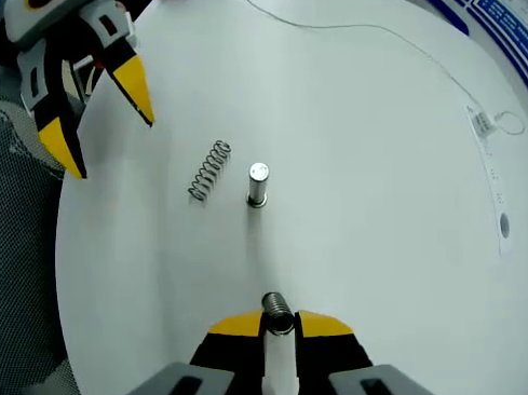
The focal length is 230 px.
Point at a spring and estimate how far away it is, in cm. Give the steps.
Pixel: (208, 171)
Opposite edges: (194, 198), (225, 141)
Apparent size = sqrt((225 - 194)^2 + (198 - 141)^2) = 65 px
Actual size: about 5.4 cm
Depth = focal length * actual size / apparent size = 230 * 5.4 / 65 = 19.1 cm
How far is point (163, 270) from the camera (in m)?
0.16
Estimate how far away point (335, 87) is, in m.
0.23
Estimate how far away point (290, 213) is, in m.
0.19
